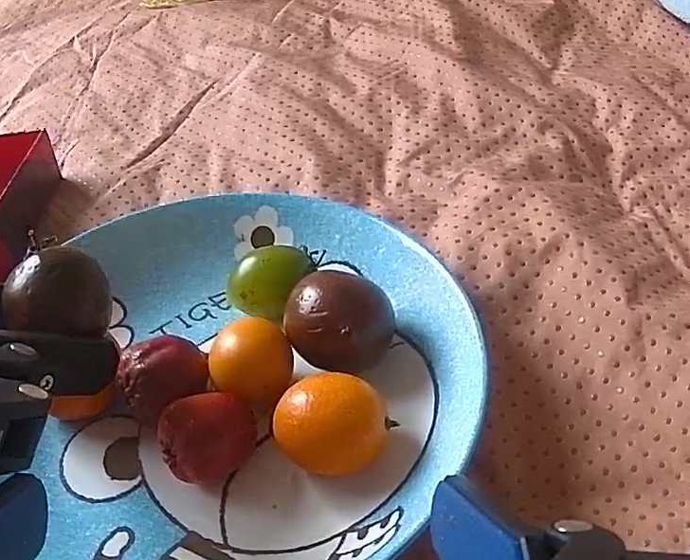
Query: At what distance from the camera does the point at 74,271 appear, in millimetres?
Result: Estimated at 208 mm.
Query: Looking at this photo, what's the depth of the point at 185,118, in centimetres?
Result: I'd say 39.8 cm.
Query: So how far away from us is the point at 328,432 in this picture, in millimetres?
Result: Approximately 209 mm.
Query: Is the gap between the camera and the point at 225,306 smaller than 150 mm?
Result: no
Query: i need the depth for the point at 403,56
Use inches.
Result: Somewhere near 15.9 in.
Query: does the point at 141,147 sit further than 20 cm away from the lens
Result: yes
